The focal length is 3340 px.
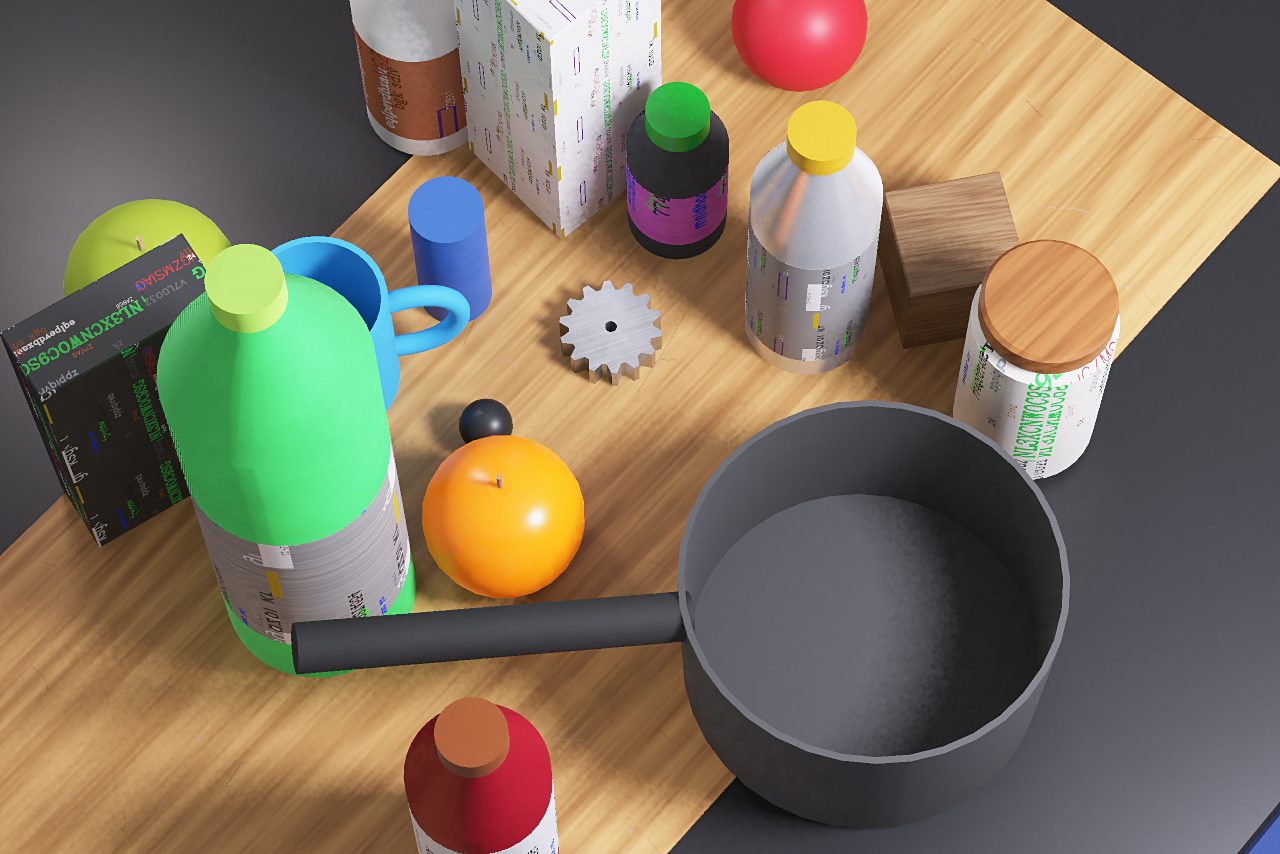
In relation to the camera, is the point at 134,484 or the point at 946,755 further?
the point at 134,484

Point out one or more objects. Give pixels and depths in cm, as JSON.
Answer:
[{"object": "gear", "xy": [611, 333], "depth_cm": 158.8}, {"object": "bottle", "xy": [677, 173], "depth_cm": 155.2}]

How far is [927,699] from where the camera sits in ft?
4.987

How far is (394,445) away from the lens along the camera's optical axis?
1580 millimetres

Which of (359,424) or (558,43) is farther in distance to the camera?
(558,43)

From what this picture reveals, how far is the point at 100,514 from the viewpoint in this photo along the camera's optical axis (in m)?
1.531

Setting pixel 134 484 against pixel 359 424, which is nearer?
pixel 359 424

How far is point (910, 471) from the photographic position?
1.533 m

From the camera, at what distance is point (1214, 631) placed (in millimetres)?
1539

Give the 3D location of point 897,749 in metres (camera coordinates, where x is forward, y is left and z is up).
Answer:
(1.510, -0.116, -0.146)

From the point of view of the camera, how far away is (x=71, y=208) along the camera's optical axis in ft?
5.369

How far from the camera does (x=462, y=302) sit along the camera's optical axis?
1.548 meters

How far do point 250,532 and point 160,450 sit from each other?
14.7cm

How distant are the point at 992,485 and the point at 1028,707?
0.357 feet

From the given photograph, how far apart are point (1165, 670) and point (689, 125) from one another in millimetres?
332

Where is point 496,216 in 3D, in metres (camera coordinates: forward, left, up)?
(1.631, 0.070, 0.103)

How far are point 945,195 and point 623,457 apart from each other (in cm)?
19.5

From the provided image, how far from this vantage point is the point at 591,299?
1.596 metres
